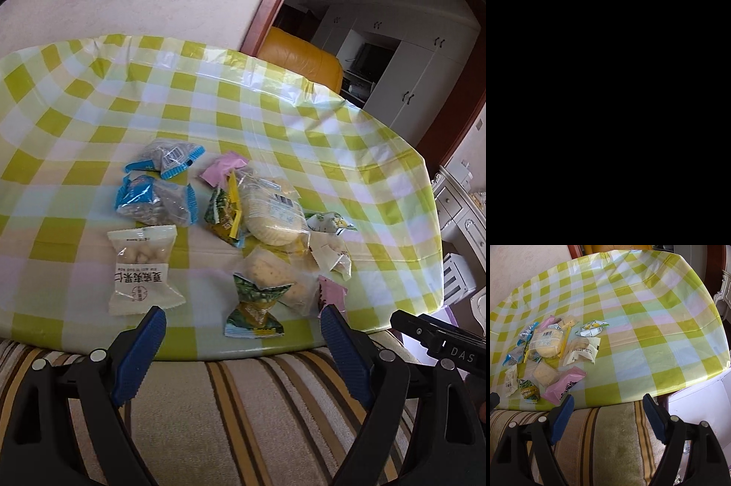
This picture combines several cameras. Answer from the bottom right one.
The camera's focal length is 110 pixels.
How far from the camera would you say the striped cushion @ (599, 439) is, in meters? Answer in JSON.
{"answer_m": 0.110}
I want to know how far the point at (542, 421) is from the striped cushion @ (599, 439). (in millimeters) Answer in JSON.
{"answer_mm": 73}
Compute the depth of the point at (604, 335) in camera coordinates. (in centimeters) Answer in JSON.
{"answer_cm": 24.0}
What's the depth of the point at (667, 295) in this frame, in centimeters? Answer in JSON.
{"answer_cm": 25.9}
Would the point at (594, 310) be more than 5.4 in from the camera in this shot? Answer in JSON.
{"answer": true}
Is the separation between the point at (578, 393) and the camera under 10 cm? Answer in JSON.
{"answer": false}
